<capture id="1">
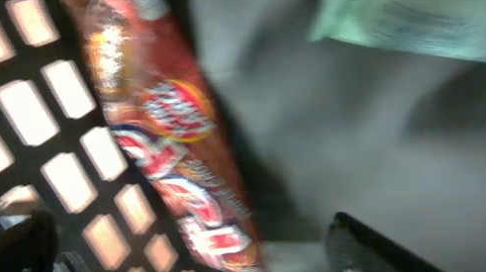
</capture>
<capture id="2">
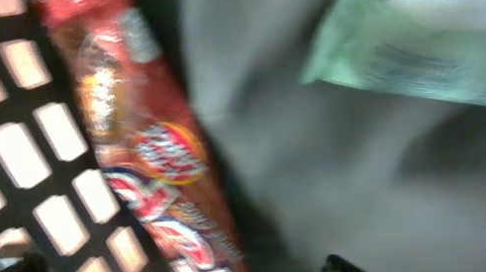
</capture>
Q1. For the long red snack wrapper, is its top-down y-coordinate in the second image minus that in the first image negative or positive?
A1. positive

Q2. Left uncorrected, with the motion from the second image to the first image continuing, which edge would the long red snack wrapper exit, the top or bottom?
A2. top

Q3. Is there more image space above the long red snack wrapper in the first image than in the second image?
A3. no

